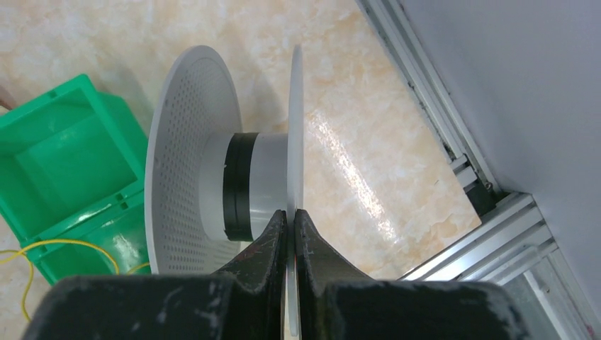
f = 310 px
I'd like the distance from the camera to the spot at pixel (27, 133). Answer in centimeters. approx. 31.9 centimeters
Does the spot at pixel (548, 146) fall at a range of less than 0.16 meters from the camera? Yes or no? no
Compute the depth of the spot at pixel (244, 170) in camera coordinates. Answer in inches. approx. 7.4 inches
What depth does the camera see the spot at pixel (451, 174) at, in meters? approx. 0.403 meters
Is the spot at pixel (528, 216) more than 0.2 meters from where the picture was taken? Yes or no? yes
